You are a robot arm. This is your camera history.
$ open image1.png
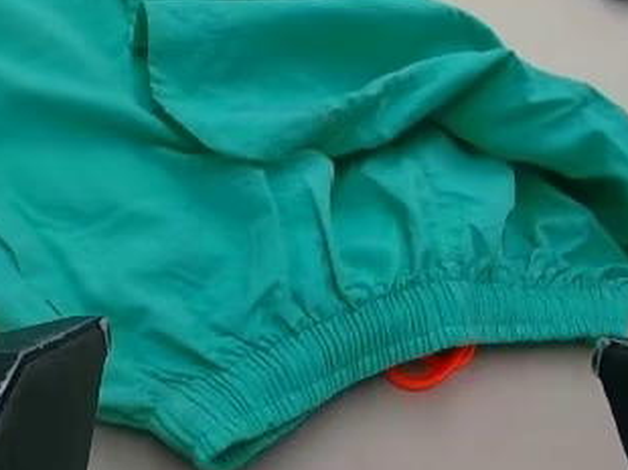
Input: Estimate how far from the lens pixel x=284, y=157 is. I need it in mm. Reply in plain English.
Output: Relative to the camera, pixel x=284, y=157 sits at a depth of 315 millimeters.
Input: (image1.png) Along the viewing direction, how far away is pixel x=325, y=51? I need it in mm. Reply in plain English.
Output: Along the camera's viewing axis, pixel x=325, y=51 is 360 millimeters out.
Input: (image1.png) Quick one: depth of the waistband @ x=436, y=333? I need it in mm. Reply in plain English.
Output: The waistband @ x=436, y=333 lies at roughly 306 millimeters from the camera.
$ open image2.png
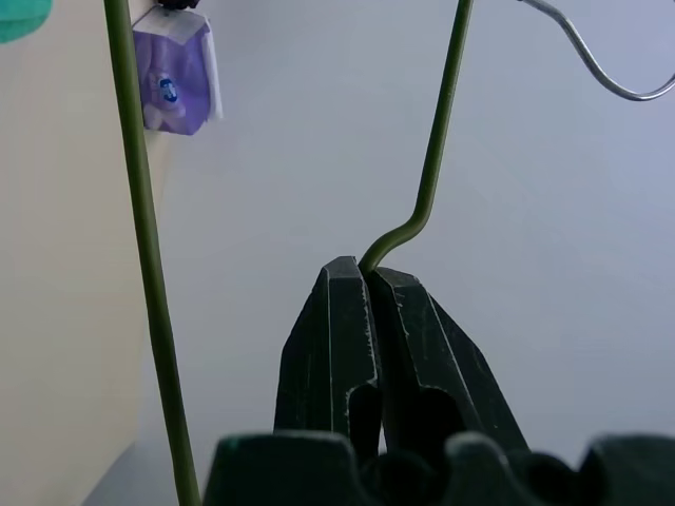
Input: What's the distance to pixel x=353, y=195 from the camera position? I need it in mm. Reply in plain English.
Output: The camera sees pixel x=353, y=195 at a depth of 654 millimeters.
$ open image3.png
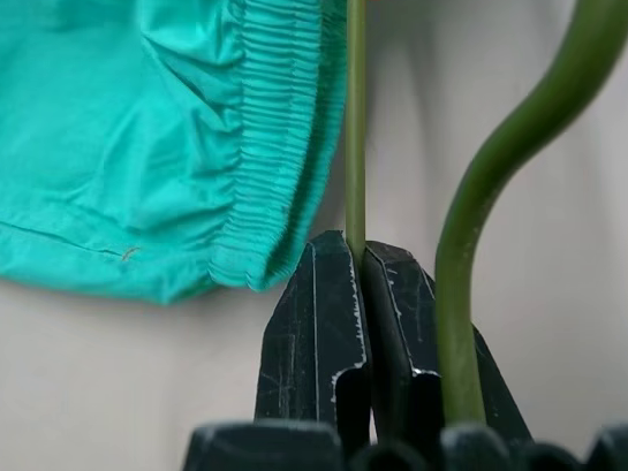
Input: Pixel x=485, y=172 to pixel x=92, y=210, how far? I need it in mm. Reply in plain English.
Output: The segment joining pixel x=485, y=172 and pixel x=92, y=210 has a length of 151 millimeters.
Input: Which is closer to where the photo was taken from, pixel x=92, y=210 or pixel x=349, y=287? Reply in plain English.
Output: Comparing how far pixel x=92, y=210 and pixel x=349, y=287 are from the camera, the nearer is pixel x=349, y=287.
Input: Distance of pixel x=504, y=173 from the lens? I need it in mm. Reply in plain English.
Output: In this image, the depth of pixel x=504, y=173 is roughly 54 millimeters.
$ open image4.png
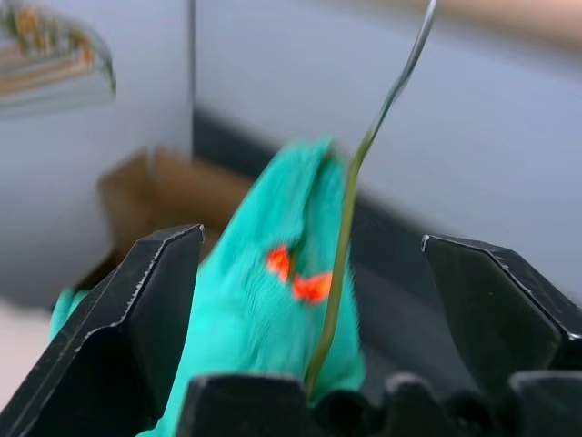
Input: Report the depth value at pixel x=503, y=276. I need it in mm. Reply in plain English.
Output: The camera is separated from pixel x=503, y=276 by 71 millimeters.
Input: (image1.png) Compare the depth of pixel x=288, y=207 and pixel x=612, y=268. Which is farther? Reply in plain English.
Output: Ranking pixel x=288, y=207 and pixel x=612, y=268 by depth, the farther comes out as pixel x=612, y=268.
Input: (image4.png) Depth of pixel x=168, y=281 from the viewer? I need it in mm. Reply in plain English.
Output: Pixel x=168, y=281 has a depth from the camera of 75 millimeters.
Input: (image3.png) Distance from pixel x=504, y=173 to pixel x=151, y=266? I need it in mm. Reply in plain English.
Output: The 3D distance between pixel x=151, y=266 and pixel x=504, y=173 comes to 121 millimeters.
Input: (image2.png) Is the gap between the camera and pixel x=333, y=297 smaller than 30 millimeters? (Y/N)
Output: N
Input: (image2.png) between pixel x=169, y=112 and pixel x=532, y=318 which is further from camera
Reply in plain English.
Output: Of pixel x=169, y=112 and pixel x=532, y=318, the more remote from the camera is pixel x=532, y=318.
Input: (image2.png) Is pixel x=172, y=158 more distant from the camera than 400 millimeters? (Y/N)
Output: Y
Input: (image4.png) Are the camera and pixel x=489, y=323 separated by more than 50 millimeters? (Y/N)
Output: Y
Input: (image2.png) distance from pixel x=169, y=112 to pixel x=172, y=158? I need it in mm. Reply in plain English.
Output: The vector from pixel x=169, y=112 to pixel x=172, y=158 has a length of 142 millimeters.
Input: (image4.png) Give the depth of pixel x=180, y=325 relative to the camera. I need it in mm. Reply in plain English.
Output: The camera sees pixel x=180, y=325 at a depth of 82 millimeters.
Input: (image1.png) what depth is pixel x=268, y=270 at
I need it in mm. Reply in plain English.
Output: Pixel x=268, y=270 has a depth from the camera of 279 millimeters.
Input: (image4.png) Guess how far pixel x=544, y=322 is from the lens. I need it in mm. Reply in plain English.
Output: Relative to the camera, pixel x=544, y=322 sits at a depth of 61 millimeters.
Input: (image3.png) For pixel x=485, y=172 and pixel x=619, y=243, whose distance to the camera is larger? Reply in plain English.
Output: Comparing pixel x=619, y=243 and pixel x=485, y=172, the more distant object is pixel x=619, y=243.
